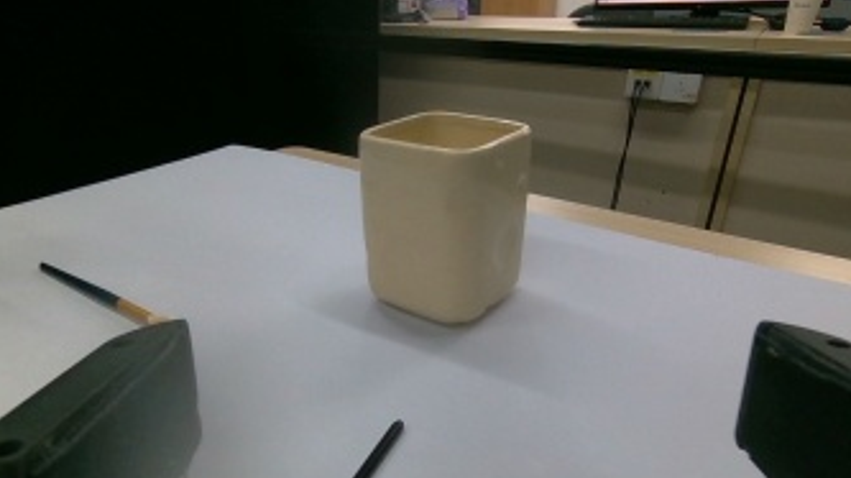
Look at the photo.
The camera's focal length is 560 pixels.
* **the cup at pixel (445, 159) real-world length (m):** 0.138
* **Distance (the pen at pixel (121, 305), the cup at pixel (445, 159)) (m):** 0.230
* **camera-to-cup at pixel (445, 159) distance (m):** 0.284
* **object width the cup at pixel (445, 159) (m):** 0.097
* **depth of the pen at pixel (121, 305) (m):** 0.357
